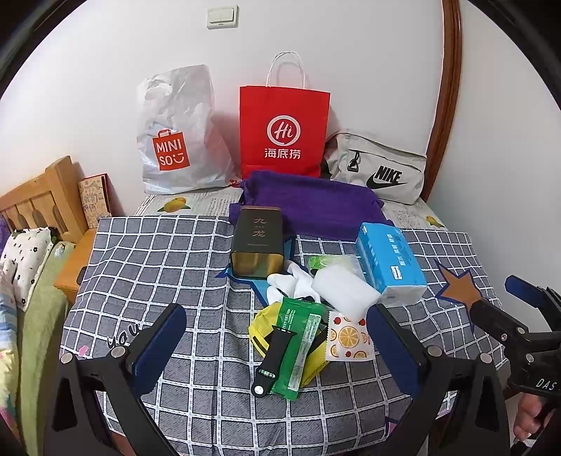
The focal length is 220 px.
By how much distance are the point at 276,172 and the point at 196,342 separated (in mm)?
482

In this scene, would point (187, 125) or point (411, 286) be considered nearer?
point (411, 286)

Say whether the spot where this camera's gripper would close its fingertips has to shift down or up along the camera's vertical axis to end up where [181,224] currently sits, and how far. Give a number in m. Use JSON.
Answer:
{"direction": "up", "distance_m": 0.073}

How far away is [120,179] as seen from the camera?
64.7 centimetres

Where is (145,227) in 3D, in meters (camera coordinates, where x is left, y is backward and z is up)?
(0.281, -0.399, 0.033)

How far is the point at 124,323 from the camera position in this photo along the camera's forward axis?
247 mm

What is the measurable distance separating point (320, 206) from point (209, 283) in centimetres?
33.0

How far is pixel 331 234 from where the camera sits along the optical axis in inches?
16.82

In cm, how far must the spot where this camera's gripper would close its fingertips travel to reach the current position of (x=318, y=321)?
14.2

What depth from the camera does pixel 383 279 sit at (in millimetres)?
293

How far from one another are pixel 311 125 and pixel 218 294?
1.507 ft

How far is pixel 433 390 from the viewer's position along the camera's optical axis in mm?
42

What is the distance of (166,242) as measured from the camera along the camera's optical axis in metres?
0.39

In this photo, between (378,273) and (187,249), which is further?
(187,249)

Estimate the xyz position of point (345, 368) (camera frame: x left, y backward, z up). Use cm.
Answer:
(-9.2, -24.2, -16.7)

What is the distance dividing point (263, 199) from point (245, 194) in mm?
56

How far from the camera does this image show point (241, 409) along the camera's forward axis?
7.59 inches

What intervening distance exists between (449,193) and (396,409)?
78.6 cm

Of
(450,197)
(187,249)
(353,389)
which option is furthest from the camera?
(450,197)

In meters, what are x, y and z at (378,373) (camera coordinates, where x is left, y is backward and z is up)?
(-0.140, -0.232, -0.179)

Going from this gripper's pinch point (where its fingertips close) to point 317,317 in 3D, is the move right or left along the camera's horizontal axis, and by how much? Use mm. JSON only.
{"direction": "right", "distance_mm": 50}

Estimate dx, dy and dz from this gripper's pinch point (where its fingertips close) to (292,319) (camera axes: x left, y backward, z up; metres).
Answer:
(-0.020, -0.127, -0.060)

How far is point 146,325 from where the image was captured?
0.25 meters

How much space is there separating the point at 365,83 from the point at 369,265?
593 millimetres

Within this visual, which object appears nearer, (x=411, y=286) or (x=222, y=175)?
(x=411, y=286)

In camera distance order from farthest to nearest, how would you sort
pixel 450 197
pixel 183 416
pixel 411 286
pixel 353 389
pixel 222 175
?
pixel 450 197 → pixel 222 175 → pixel 411 286 → pixel 353 389 → pixel 183 416

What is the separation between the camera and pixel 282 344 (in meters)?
0.24
